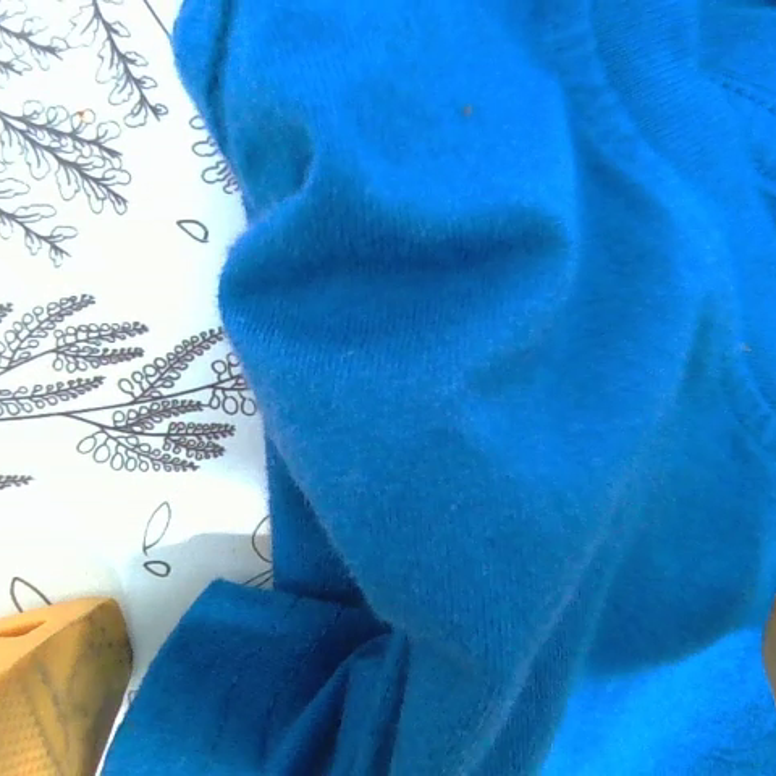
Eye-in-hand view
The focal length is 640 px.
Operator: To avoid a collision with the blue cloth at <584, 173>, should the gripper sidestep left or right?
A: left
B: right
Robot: A
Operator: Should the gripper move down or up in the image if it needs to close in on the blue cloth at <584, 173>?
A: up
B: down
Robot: A
